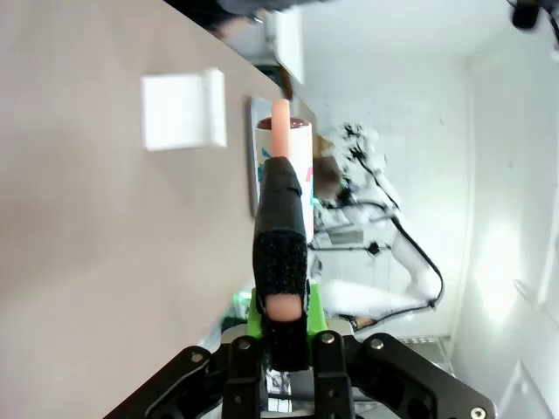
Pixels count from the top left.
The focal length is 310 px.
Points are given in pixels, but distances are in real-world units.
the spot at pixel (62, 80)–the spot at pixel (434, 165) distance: 4.4 metres
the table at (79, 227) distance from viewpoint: 0.3 metres
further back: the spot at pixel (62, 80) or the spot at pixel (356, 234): the spot at pixel (356, 234)
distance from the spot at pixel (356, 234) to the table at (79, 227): 3.1 metres
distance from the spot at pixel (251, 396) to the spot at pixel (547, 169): 3.1 metres
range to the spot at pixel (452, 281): 4.2 metres
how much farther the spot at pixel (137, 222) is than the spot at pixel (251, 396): 0.3 metres
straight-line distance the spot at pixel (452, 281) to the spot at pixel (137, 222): 4.7 metres
